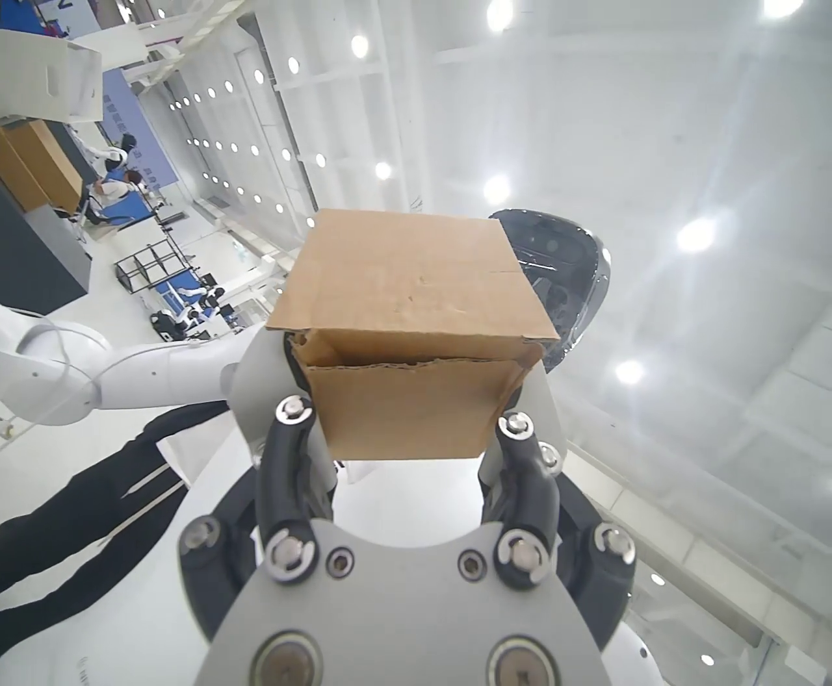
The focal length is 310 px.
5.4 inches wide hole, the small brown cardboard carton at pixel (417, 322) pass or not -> yes
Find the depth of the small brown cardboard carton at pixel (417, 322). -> 3.5 inches
